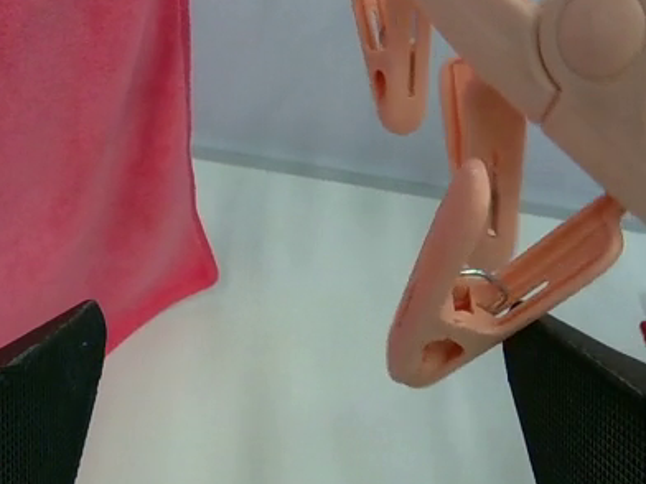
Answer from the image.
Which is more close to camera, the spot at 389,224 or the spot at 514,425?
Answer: The spot at 514,425.
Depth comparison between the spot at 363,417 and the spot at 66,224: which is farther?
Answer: The spot at 363,417.
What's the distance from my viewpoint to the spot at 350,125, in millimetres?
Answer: 585 mm.
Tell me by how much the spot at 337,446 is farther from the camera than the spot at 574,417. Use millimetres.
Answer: 323 mm.
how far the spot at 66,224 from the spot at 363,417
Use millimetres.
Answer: 244 mm.
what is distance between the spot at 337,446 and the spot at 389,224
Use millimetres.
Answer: 223 mm.
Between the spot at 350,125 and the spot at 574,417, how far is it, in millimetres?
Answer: 491 mm.
